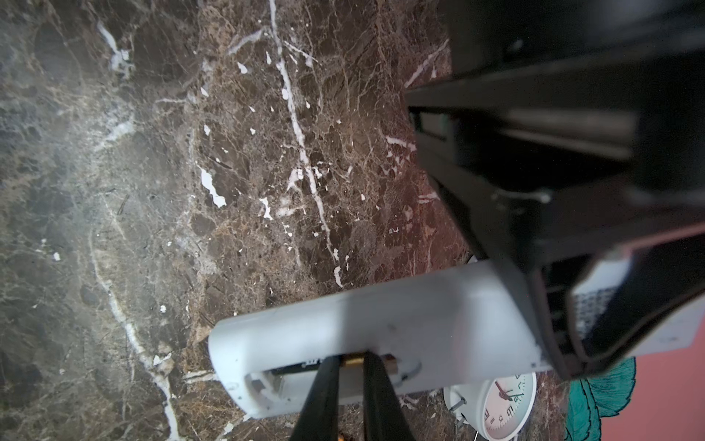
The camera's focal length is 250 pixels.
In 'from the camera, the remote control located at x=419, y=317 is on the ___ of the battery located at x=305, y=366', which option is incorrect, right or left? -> left
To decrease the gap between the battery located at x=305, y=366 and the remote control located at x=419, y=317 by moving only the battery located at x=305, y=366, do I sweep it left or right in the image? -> right
